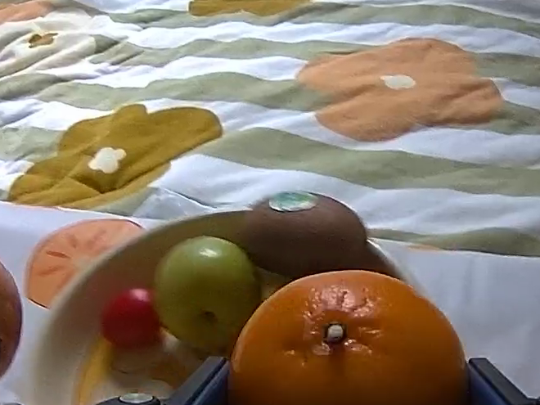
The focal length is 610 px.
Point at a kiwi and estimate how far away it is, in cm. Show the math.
Location: (295, 233)
Opposite edges: (239, 242), (363, 225)
Apparent size = sqrt((363 - 239)^2 + (242 - 225)^2) = 125 px
Physical size: about 6.1 cm
Depth = focal length * physical size / apparent size = 610 * 6.1 / 125 = 29.8 cm
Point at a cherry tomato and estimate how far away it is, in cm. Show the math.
Location: (132, 326)
Opposite edges: (123, 291), (135, 348)
Apparent size = sqrt((135 - 123)^2 + (348 - 291)^2) = 58 px
Physical size: about 3.0 cm
Depth = focal length * physical size / apparent size = 610 * 3.0 / 58 = 31.6 cm
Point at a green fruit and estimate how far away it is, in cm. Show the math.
Location: (204, 281)
Opposite edges: (175, 336), (234, 243)
Apparent size = sqrt((234 - 175)^2 + (336 - 243)^2) = 110 px
Physical size: about 5.4 cm
Depth = focal length * physical size / apparent size = 610 * 5.4 / 110 = 29.9 cm
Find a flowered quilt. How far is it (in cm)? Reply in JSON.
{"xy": [478, 107], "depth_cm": 79.3}
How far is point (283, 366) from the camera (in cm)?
11.9
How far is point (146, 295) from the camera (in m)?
0.303
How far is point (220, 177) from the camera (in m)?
0.697
